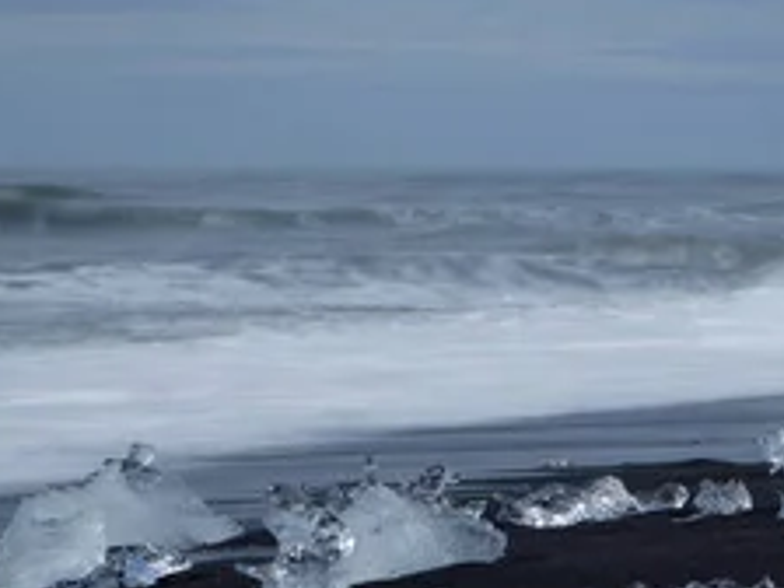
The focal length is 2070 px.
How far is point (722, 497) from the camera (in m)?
5.656
